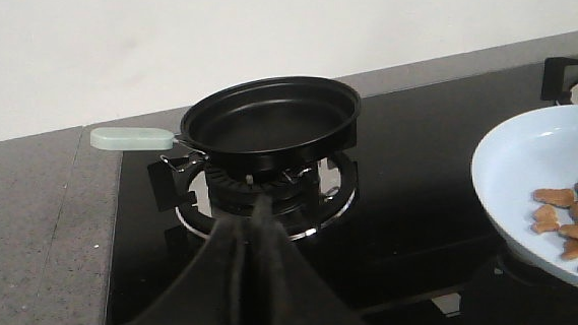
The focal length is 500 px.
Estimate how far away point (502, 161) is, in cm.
39.4
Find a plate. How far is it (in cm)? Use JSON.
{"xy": [529, 153], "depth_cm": 40.3}
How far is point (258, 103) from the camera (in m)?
0.527
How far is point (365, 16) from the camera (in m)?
0.725
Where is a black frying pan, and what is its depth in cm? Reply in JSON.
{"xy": [285, 123], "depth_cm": 49.2}
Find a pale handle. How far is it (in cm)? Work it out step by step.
Pixel: (105, 138)
Edges: (90, 139), (174, 139)
Size in pixels = 174 − 90 = 84 px
Actual size ≈ 6.3 cm
Depth = focal length × actual size / size in pixels = 500 × 6.3 / 84 = 37.5 cm
